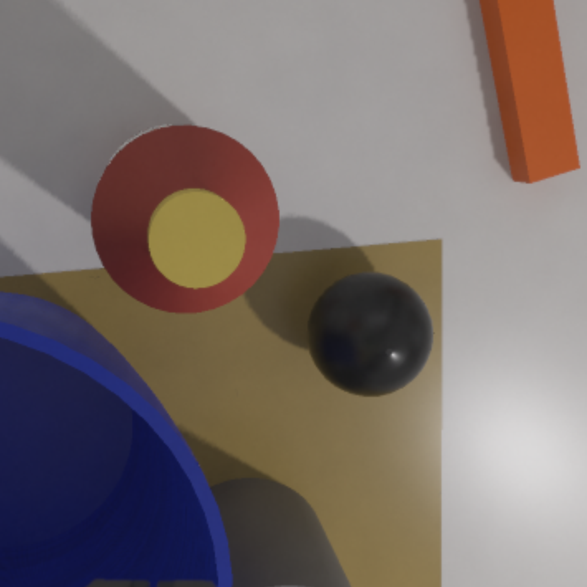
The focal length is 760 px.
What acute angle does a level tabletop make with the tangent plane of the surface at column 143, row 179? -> 55°.
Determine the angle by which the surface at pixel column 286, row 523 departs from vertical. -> 0°.
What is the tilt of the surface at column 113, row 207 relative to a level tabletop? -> 55°.
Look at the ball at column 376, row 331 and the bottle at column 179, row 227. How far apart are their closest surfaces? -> 5.1 cm.
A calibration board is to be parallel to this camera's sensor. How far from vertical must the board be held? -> 73°.
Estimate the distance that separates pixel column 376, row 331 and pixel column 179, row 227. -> 14.7 cm.
